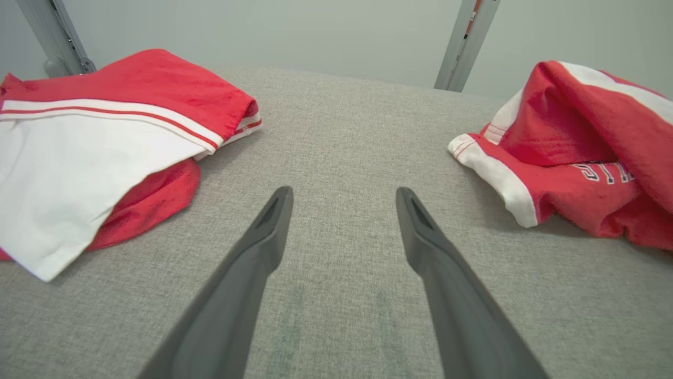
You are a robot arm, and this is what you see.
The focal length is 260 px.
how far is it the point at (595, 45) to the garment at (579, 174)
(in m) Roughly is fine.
about 0.67 metres
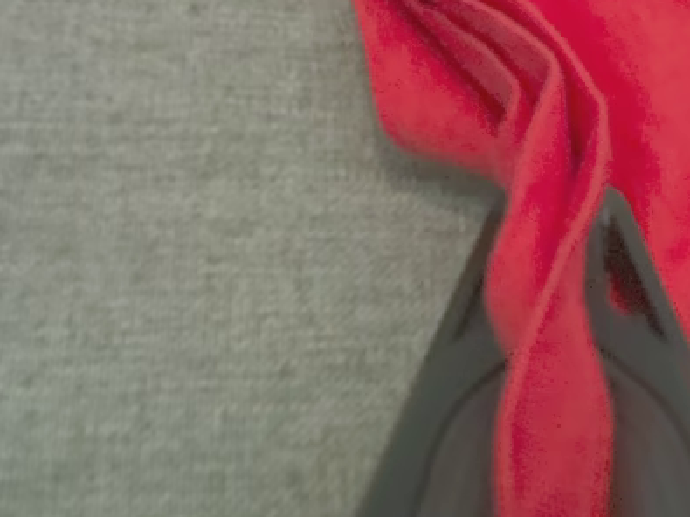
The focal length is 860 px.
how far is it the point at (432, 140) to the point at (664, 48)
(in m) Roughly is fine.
about 0.04 metres
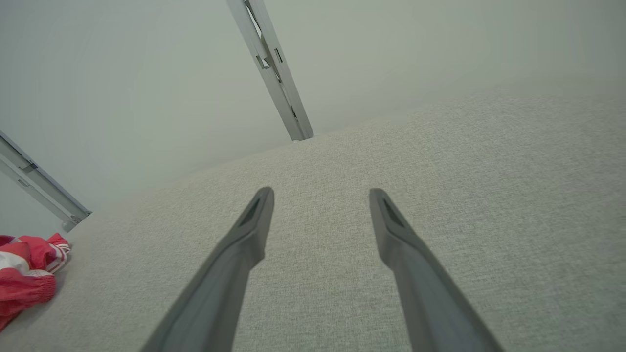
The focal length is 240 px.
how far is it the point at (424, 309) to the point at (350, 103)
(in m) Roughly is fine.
about 0.68 metres
